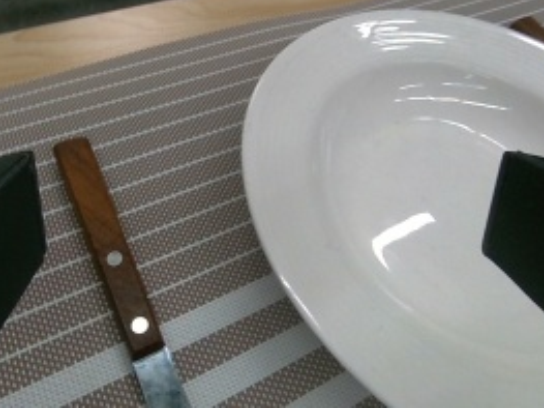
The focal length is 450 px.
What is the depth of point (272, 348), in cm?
17.2
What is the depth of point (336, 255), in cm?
16.7
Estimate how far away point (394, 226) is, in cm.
20.1
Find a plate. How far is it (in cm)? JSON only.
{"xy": [439, 199], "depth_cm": 21.3}
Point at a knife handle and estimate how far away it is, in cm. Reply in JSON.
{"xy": [108, 243], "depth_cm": 17.7}
